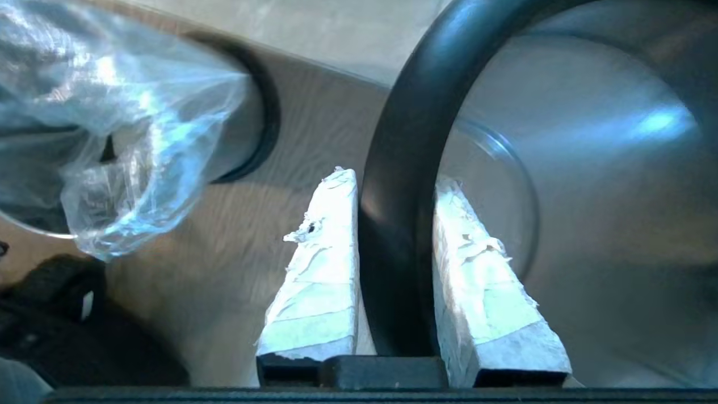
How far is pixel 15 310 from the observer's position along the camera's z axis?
20.35 inches

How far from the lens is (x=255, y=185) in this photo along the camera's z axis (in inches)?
25.44

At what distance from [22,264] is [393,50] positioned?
76.7 centimetres

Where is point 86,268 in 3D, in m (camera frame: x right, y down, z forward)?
(-0.482, 0.118, 0.642)

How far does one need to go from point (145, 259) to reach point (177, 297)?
3.65 inches

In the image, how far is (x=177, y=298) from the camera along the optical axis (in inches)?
27.00

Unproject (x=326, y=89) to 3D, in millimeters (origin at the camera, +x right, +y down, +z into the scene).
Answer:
(-56, -188, 615)

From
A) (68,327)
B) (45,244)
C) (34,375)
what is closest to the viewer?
(34,375)

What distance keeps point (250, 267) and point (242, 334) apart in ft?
0.447

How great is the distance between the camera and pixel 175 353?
0.705 metres

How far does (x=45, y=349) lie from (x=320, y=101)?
0.520 meters

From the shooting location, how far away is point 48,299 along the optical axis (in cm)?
56.3

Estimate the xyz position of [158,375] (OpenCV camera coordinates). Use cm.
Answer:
(-34.3, 29.7, 61.8)

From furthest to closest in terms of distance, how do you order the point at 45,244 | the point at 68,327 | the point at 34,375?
the point at 45,244 > the point at 68,327 > the point at 34,375

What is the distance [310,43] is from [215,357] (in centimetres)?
60.4

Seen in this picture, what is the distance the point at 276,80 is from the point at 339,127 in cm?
13.1

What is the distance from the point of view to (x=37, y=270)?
60.7 centimetres

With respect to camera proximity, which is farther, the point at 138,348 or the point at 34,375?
the point at 138,348

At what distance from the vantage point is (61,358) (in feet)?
1.556

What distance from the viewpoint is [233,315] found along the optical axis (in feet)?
2.258

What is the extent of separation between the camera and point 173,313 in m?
0.691

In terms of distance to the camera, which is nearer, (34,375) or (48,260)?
(34,375)
